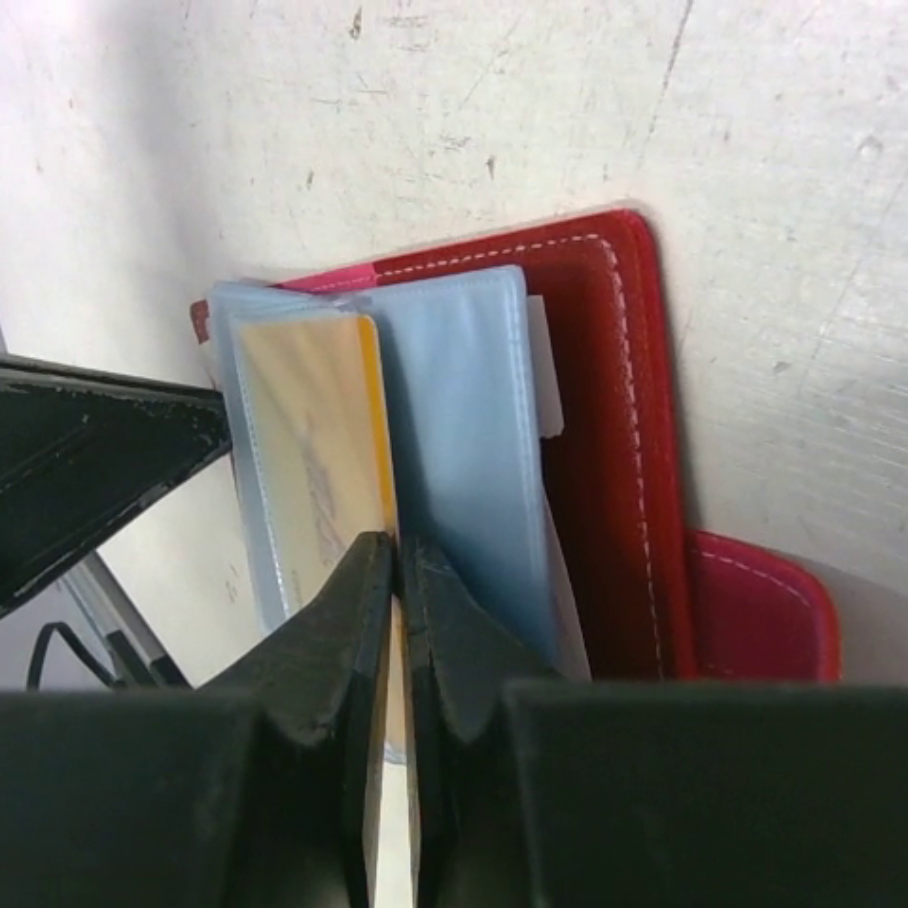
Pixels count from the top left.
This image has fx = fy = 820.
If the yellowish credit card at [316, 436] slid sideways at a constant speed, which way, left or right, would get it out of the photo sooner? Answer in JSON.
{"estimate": "left"}
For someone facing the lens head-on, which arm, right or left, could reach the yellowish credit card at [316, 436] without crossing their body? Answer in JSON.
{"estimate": "right"}
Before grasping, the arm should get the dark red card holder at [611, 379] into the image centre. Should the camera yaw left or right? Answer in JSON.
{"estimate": "right"}
